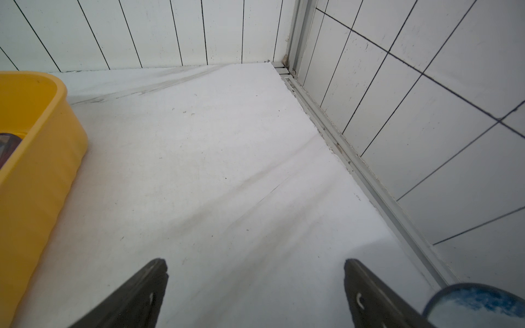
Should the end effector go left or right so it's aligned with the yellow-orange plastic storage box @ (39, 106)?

left

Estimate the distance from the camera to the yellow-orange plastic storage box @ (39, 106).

about 19.9 centimeters

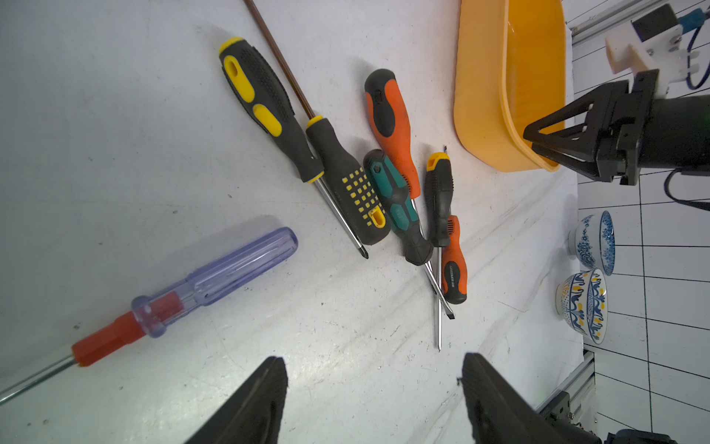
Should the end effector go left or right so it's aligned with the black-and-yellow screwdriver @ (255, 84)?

left

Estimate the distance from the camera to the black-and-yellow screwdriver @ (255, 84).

about 13.7 centimeters

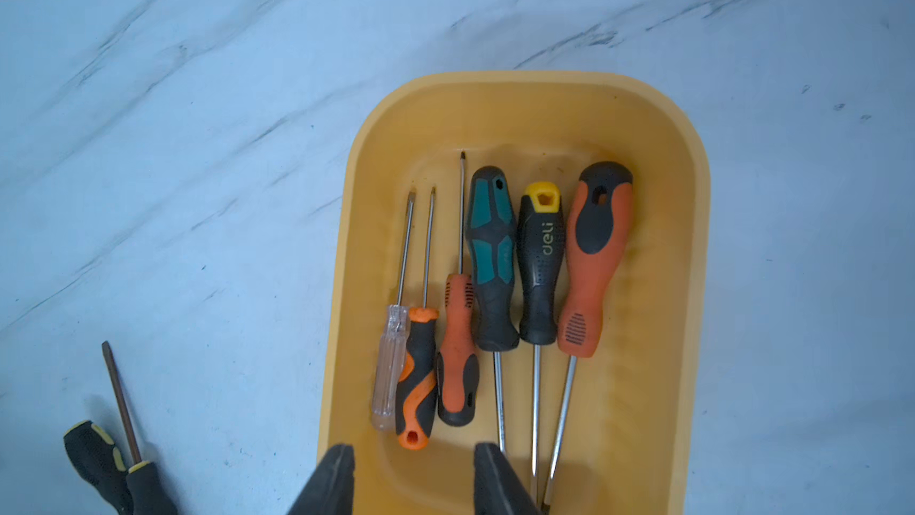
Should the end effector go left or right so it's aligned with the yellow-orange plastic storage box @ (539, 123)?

right

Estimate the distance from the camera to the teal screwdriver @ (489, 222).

about 20.1 centimeters

